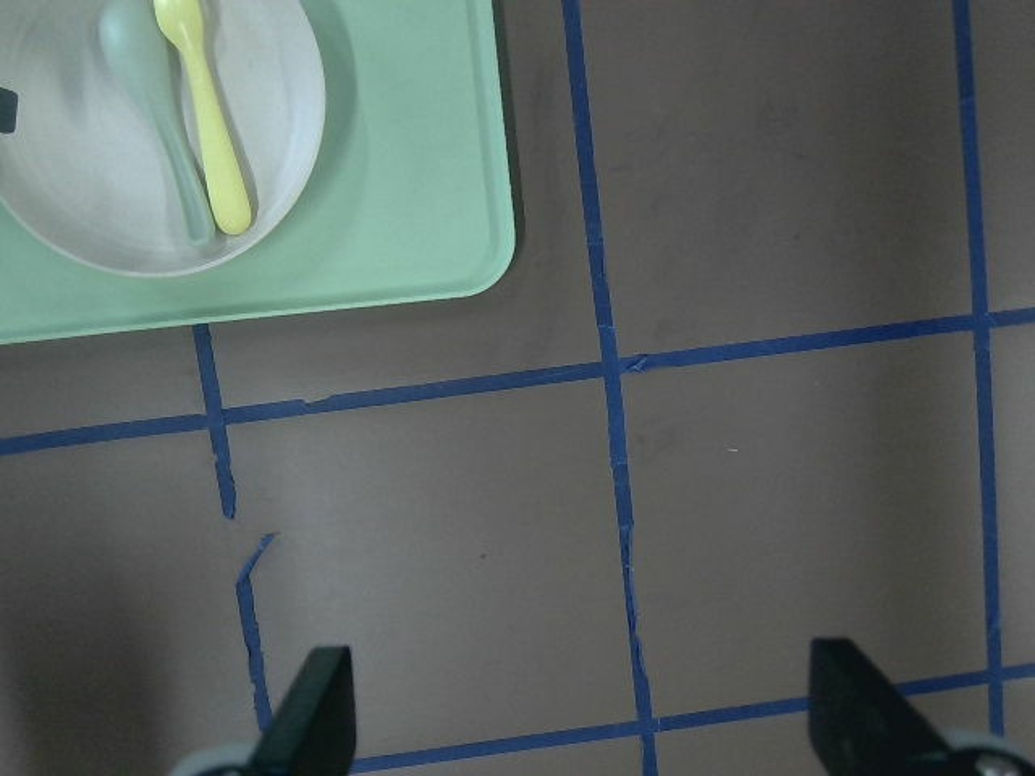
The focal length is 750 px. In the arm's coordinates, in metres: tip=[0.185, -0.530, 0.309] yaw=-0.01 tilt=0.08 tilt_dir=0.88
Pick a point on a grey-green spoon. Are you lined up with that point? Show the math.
Grey-green spoon: at (135, 47)
Going straight down, the gripper lands at: (521, 460)
Offset right in the picture ≈ -0.212 m
Offset up in the picture ≈ 0.244 m
Picture right, in the arm's axes = (cos(yaw), sin(yaw)) = (cos(-0.01), sin(-0.01)) = (1.000, -0.010)
Picture up, in the arm's axes = (-sin(yaw), cos(yaw)) = (0.010, 1.000)
Move = offset right × picture right + offset up × picture up = -0.212 × (1.000, -0.010) + 0.244 × (0.010, 1.000) = (-0.210, 0.246) m
Goal = tip + move = (0.185, -0.530) + (-0.210, 0.246) = (-0.025, -0.284) m
Length of the move = √((-0.210)² + 0.246²) = 0.323 m
Lined up (within 0.02 m)? 0.323 ≥ 0.02, so no
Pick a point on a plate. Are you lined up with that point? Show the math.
Plate: at (88, 185)
Going straight down, the gripper lands at: (521, 460)
Offset right in the picture ≈ -0.249 m
Offset up in the picture ≈ 0.171 m
Picture right, in the arm's axes = (cos(yaw), sin(yaw)) = (cos(-0.01), sin(-0.01)) = (1.000, -0.010)
Picture up, in the arm's axes = (-sin(yaw), cos(yaw)) = (0.010, 1.000)
Move = offset right × picture right + offset up × picture up = -0.249 × (1.000, -0.010) + 0.171 × (0.010, 1.000) = (-0.247, 0.173) m
Goal = tip + move = (0.185, -0.530) + (-0.247, 0.173) = (-0.062, -0.357) m
Length of the move = √((-0.247)² + 0.173²) = 0.302 m
Lined up (within 0.02 m)? 0.302 ≥ 0.02, so no
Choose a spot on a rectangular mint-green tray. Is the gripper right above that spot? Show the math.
Rectangular mint-green tray: at (400, 217)
Going straight down, the gripper lands at: (521, 460)
Offset right in the picture ≈ -0.070 m
Offset up in the picture ≈ 0.150 m
Picture right, in the arm's axes = (cos(yaw), sin(yaw)) = (cos(-0.01), sin(-0.01)) = (1.000, -0.010)
Picture up, in the arm's axes = (-sin(yaw), cos(yaw)) = (0.010, 1.000)
Move = offset right × picture right + offset up × picture up = -0.070 × (1.000, -0.010) + 0.150 × (0.010, 1.000) = (-0.069, 0.151) m
Goal = tip + move = (0.185, -0.530) + (-0.069, 0.151) = (0.116, -0.379) m
Length of the move = √((-0.069)² + 0.151²) = 0.166 m
Lined up (within 0.02 m)? 0.166 ≥ 0.02, so no
